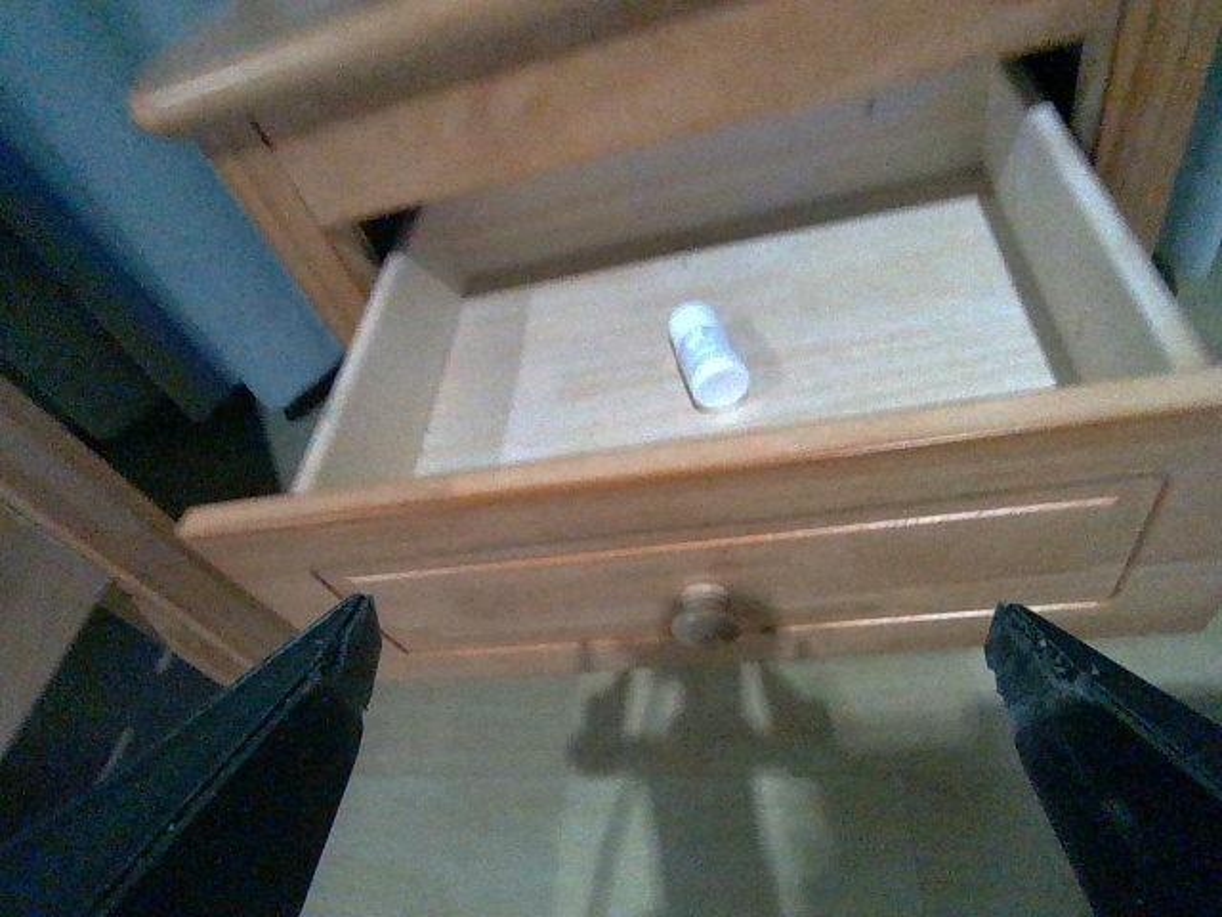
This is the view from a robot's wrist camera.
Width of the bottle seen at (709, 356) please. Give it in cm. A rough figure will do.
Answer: Approximately 3 centimeters.
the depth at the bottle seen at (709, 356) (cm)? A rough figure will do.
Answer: Roughly 38 centimeters.
